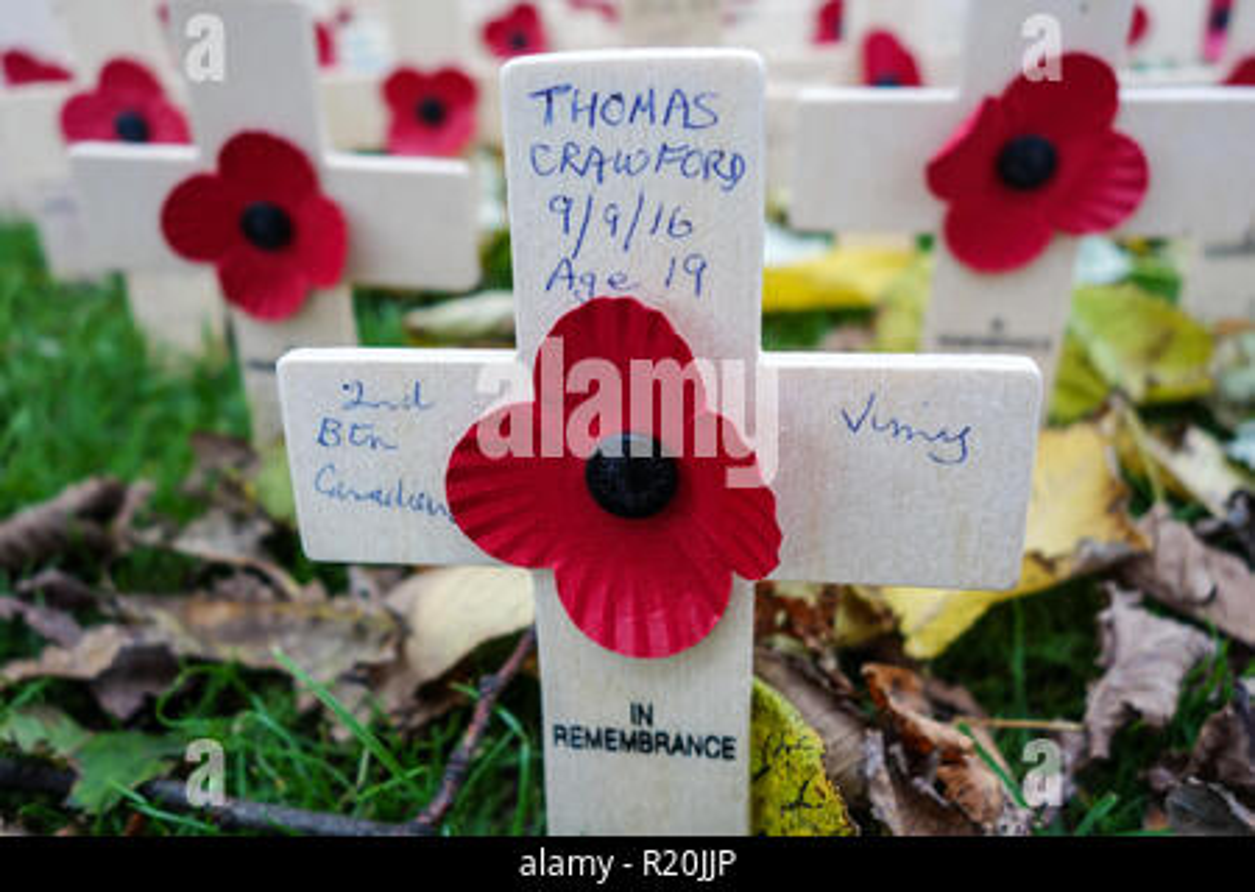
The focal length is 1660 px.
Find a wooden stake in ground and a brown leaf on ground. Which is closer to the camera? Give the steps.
Wooden stake in ground: pixel (804, 419), depth ≈ 16.6 cm
Brown leaf on ground: pixel (271, 631), depth ≈ 21.8 cm
Compare the depths: 16.6 < 21.8
Closer to the camera: wooden stake in ground
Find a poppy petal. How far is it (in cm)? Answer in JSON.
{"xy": [997, 235], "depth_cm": 23.8}
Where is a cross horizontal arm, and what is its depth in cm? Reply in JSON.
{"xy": [832, 480], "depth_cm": 16.8}
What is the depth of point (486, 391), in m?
0.169
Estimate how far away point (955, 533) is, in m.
0.168
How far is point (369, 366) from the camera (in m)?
0.170
